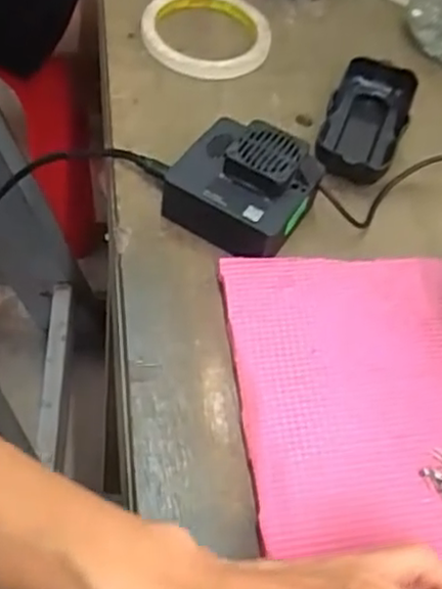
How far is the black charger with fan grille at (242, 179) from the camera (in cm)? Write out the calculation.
Opposite edges: (182, 155), (300, 222)
True size ≈ 8.3 cm
Apparent size = √((300 − 182)² + (222 − 155)²) = 136 px
Focal length ≈ 710 px
Distance from the camera = focal length × true size ÷ apparent size = 710 × 8.3 ÷ 136 = 43.3 cm
